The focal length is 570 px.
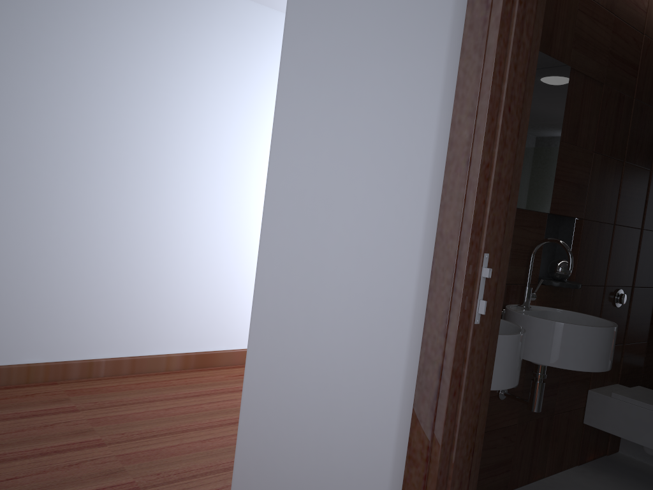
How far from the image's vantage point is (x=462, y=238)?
3.52 ft

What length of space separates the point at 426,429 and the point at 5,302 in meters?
2.74

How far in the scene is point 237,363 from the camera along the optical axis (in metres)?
3.99

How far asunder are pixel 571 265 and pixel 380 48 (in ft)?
4.32

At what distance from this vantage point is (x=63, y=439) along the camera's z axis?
8.31 feet

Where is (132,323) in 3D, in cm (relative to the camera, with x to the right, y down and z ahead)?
(-120, 49, 351)

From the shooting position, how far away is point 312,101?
1555 millimetres

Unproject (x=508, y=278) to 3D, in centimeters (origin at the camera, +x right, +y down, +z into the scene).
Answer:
(76, 14, 235)

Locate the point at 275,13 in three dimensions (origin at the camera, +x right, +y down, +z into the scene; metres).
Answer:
(-0.35, -1.57, 3.85)

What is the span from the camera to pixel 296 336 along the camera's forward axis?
155 centimetres

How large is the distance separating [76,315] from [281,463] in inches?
86.0

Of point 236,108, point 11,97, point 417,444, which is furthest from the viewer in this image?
point 236,108

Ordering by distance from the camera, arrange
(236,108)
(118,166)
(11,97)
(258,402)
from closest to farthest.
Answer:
(258,402) < (11,97) < (118,166) < (236,108)

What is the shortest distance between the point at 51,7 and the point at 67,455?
2272 millimetres

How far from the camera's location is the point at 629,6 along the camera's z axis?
2.69m

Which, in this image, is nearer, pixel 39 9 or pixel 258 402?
pixel 258 402

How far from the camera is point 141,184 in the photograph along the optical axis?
11.3 ft

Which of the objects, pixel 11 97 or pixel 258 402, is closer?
pixel 258 402

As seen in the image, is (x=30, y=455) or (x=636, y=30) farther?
(x=636, y=30)

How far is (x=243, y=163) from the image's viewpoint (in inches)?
151

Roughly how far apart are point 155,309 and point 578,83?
2.70 metres

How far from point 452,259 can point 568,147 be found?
1.72 m

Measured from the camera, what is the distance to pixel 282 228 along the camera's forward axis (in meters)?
1.63
